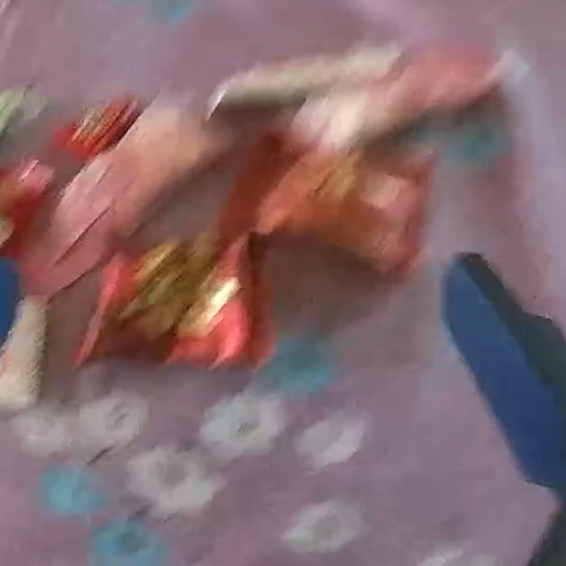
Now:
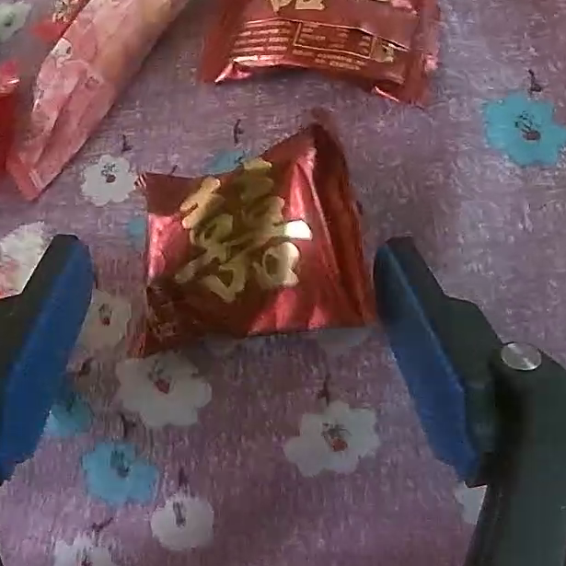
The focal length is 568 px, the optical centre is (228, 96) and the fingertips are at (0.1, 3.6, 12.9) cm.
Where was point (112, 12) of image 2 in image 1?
[149, 151]
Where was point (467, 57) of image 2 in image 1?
[441, 250]
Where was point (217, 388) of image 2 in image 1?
[226, 485]
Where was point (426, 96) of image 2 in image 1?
[406, 278]
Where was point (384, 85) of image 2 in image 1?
[377, 267]
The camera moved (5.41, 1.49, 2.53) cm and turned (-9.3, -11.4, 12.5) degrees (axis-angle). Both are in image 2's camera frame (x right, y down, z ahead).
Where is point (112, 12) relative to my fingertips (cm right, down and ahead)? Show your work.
Match in image 1: (149, 151)
Lens distortion: small
With the camera's turn undone = (149, 151) rotated by (9.3, 11.4, -12.5) degrees = (266, 62)
Shift in x = 266 - 112 = 154 px
Pixels from centre = 266 - 228 = 38 px
Depth = (focal length · move right - pixels from centre · move ahead) / shift = (568 · 5.41 - 38 · 2.53) / 154 = (3072.88 - 96.14) / 154 = 2976.74 / 154 = 19.3 cm
Right of the camera = (x - centre x) · depth / focal length = (112 - 228) · 19.3 / 568 = -3.9 cm
Down from the camera = (y - centre y) · depth / focal length = (12 - 96) · 19.3 / 568 = -2.9 cm
From the fingertips = (right, down, depth) - fingertips = (-3.9, -2.9, 19.3) - (0.1, 3.6, 12.9) = (-4.0, -6.5, 6.4) cm
Between the fingers? no
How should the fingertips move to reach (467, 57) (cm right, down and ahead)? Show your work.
Match in image 1: (441, 250)
Lens distortion: too large to triangulate
Estimated depth ≈ 14.9 cm
Right of the camera ≈ 6.7 cm
Down from the camera ≈ -1.1 cm
From the fingertips = (right, down, depth) - fingertips = (6.7, -1.1, 14.9) - (0.1, 3.6, 12.9) = (6.6, -4.7, 2.0) cm
Between the fingers? no
